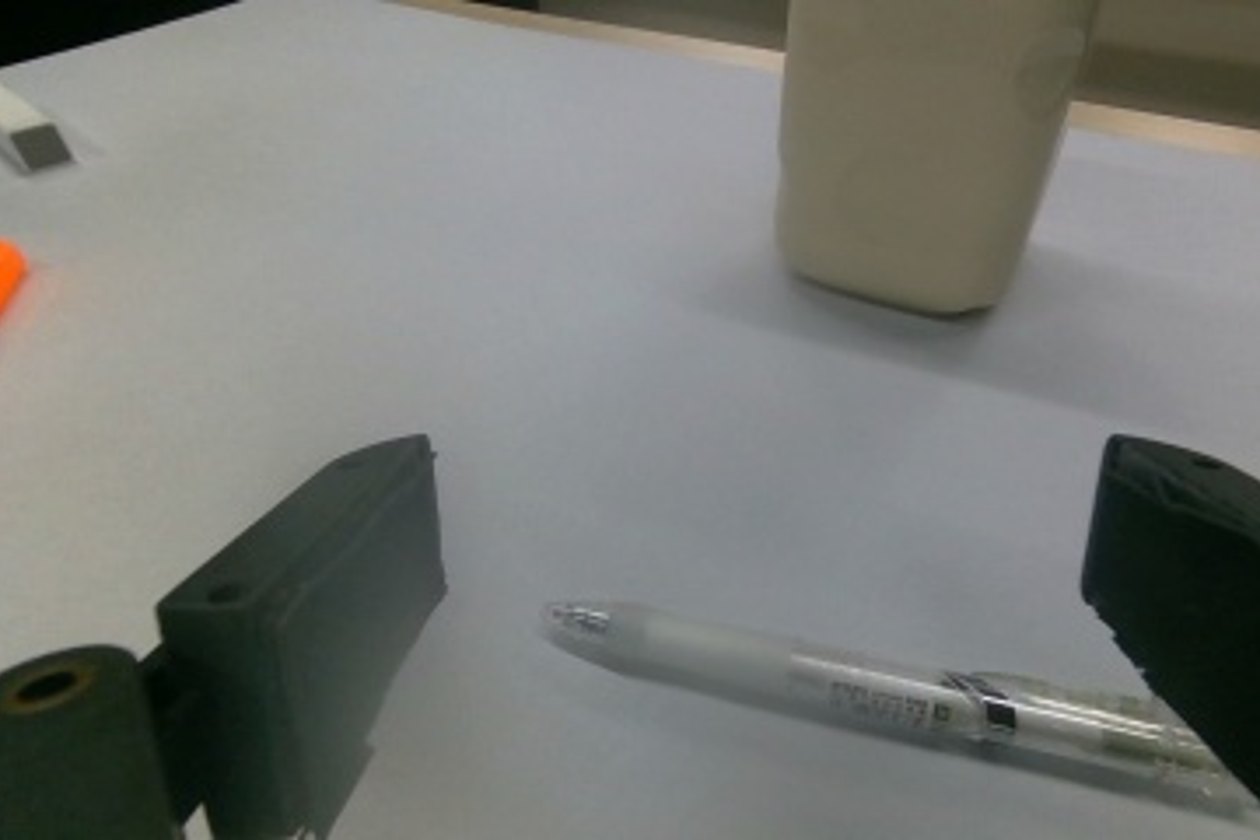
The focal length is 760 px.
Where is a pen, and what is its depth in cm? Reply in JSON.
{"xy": [1107, 729], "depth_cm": 14.9}
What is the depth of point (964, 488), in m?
0.20
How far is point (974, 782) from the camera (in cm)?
14.3
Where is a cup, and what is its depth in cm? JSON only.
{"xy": [925, 89], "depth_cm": 20.3}
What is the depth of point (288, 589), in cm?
6.1
